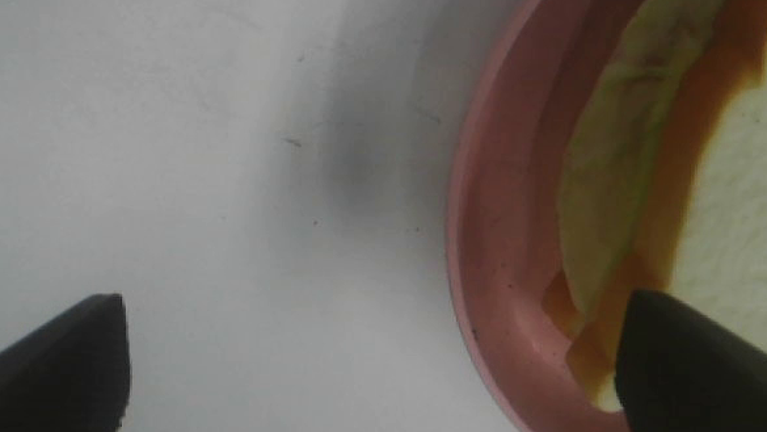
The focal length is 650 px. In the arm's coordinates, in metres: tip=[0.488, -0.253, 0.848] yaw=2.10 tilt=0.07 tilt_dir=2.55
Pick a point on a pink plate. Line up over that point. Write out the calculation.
Pink plate: pixel (548, 58)
Where the gripper would land: (349, 168)
Offset right in the image ~ 0.062 m
Offset up in the image ~ 0.036 m
Image right, in the arm's axes = (cos(yaw), sin(yaw)) = (cos(2.10), sin(2.10)) = (-0.505, 0.863)
Image up, in the arm's axes = (-sin(yaw), cos(yaw)) = (-0.863, -0.505)
Move = offset right * image right + offset up * image up = 0.062 * (-0.505, 0.863) + 0.036 * (-0.863, -0.505) = (-0.062, 0.035) m
Target = tip + move = (0.488, -0.253) + (-0.062, 0.035) = (0.426, -0.218) m
Length of the move = sqrt((-0.062)**2 + 0.035**2) = 0.071 m
Lined up before the move (within 0.02 m)? 0.071 >= 0.02, so no
